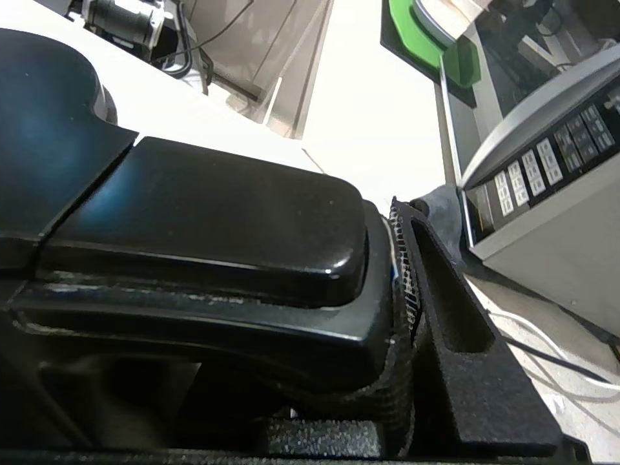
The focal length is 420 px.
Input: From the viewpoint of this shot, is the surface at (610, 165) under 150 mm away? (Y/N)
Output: N
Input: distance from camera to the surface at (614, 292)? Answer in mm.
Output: Close to 516 mm.
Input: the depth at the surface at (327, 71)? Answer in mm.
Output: About 637 mm.
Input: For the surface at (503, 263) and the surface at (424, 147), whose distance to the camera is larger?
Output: The surface at (424, 147) is farther.
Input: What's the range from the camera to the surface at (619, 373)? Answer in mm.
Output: About 579 mm from the camera.
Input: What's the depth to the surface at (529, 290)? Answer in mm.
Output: Roughly 551 mm.
